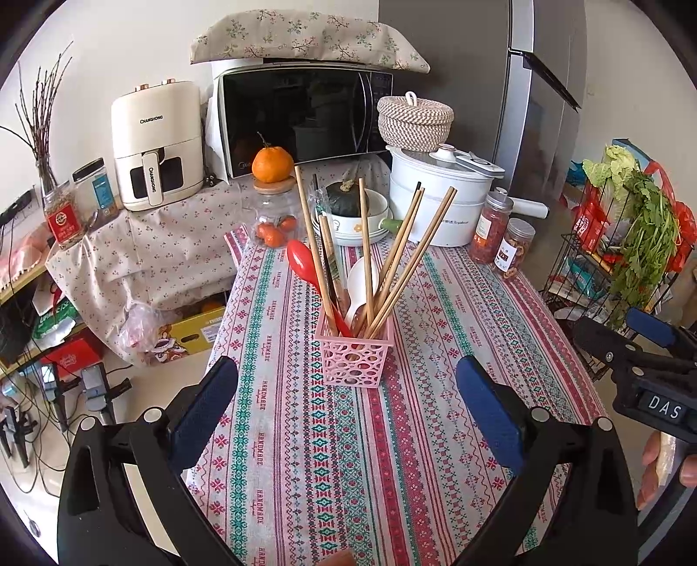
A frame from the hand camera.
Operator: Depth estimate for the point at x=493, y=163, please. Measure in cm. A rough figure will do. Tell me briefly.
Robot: About 62 centimetres.
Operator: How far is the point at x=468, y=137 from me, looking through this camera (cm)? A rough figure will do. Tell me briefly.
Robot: 64 centimetres or so.
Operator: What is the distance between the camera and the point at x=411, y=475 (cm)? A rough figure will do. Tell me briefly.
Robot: 23 centimetres, roughly.
